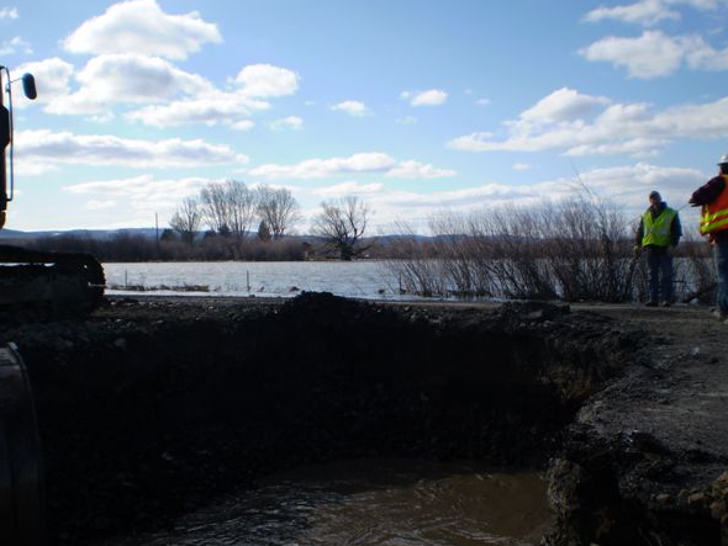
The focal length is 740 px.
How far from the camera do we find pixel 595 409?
5894 millimetres

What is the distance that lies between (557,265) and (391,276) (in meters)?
6.30

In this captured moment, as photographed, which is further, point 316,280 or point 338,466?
point 316,280

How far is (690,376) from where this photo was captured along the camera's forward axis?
6639 mm

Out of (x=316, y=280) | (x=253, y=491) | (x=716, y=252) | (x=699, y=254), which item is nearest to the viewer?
(x=253, y=491)

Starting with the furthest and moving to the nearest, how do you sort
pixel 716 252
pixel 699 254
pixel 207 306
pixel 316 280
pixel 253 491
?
pixel 316 280 → pixel 699 254 → pixel 207 306 → pixel 716 252 → pixel 253 491

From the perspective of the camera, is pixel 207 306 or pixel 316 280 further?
pixel 316 280

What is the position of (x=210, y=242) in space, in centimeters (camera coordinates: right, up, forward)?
(-1103, 221, 5264)

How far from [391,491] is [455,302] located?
6.77 m

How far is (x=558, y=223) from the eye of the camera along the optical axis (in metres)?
15.9

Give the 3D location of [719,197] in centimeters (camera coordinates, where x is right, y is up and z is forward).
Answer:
(416, 88, 864)

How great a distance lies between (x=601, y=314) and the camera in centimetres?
1059

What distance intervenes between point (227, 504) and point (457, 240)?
11.6 m

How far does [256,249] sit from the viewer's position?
46535mm

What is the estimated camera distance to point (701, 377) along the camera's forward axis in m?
6.54

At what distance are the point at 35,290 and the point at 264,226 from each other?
203ft

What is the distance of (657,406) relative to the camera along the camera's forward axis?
5.74 metres

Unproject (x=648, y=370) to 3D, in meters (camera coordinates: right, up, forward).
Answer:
(2.71, -0.93, 7.03)

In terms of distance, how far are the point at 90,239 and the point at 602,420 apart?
39.0 metres

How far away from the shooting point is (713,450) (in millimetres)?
4475

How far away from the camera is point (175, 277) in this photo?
2995 centimetres

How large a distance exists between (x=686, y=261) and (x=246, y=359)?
958cm

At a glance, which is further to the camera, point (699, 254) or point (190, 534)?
point (699, 254)
